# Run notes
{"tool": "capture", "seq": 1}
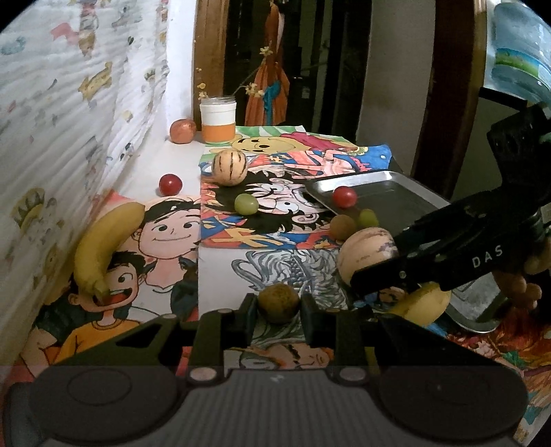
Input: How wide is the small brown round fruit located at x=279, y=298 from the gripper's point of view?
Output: 2 centimeters.
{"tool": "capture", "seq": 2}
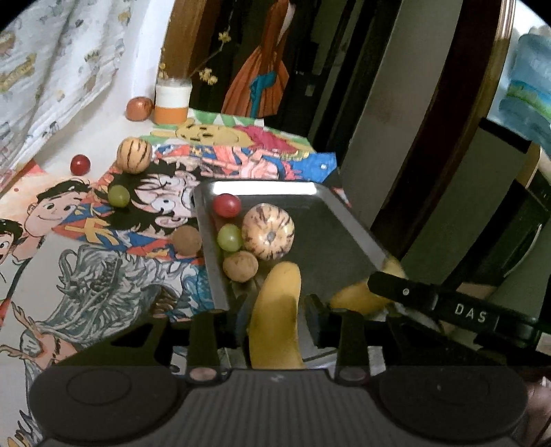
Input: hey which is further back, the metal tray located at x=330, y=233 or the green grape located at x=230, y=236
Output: The metal tray.
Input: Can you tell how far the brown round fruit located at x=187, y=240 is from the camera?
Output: 22 centimeters.
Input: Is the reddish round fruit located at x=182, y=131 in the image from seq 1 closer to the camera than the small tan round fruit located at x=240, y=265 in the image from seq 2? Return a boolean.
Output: False
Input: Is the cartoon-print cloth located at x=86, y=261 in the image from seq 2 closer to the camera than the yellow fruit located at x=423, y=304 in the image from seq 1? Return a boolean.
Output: False
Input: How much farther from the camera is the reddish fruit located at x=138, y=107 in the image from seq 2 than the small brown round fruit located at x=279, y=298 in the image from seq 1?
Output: 32 centimeters.
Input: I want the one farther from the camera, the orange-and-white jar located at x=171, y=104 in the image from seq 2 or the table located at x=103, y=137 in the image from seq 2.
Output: The orange-and-white jar.
